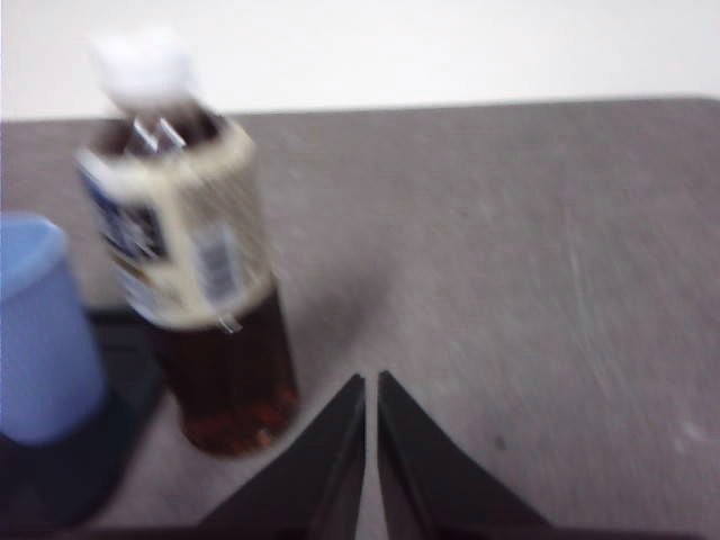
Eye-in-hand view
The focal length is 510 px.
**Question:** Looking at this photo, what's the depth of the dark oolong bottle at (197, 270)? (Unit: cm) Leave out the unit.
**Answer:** 19.6

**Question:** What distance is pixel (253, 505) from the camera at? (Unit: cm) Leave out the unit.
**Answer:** 7.1

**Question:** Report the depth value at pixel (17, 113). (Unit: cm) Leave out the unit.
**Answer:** 71.7

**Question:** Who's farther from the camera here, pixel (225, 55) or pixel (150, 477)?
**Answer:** pixel (225, 55)

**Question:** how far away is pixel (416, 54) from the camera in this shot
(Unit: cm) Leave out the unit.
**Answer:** 64.6

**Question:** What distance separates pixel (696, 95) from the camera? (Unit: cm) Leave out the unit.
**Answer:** 65.9

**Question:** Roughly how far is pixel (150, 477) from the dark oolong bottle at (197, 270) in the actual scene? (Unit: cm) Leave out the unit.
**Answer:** 13.4

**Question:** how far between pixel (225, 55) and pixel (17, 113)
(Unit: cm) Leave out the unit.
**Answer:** 32.1

